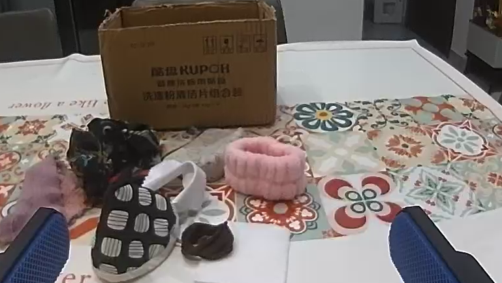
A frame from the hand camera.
If this photo were flipped top to bottom, which half would the black-and-white patterned shoe appear in, left or right?
Answer: left
If x were measured rightward from the left edge, which of the purple cloth seen at (36, 193) and the image centre would have the higher x, the centre or the object?
Answer: the centre
